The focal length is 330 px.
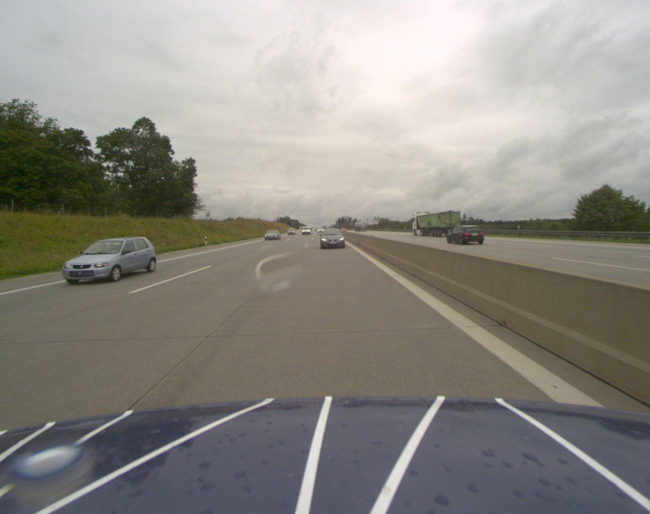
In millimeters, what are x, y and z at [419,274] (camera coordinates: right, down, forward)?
(2661, 464, 9368)

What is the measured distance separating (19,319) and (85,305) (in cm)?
125

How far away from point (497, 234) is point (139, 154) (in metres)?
54.3

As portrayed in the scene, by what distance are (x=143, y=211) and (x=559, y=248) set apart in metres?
55.1

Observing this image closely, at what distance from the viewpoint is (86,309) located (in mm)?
7793

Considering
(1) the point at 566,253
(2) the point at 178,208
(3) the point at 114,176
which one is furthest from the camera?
(2) the point at 178,208

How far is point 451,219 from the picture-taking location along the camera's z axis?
40405mm

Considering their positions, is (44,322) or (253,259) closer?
(44,322)

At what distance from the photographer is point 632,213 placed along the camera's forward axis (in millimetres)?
30308

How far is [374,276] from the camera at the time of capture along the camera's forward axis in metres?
11.0

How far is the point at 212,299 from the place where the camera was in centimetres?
828

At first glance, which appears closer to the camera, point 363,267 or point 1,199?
point 363,267

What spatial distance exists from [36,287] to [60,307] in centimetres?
471

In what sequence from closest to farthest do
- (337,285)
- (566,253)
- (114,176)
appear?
1. (337,285)
2. (566,253)
3. (114,176)

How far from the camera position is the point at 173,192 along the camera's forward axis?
56.8 metres

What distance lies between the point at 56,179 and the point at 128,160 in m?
24.6

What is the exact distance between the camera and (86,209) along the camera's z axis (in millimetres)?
35140

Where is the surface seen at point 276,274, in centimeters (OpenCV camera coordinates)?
(-176, 60, 1225)

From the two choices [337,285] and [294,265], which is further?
[294,265]

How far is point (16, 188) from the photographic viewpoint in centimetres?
3015

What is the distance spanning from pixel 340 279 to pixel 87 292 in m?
7.53

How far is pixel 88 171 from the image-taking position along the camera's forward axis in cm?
3663

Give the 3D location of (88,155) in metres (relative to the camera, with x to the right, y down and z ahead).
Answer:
(-27.18, -11.75, 37.76)
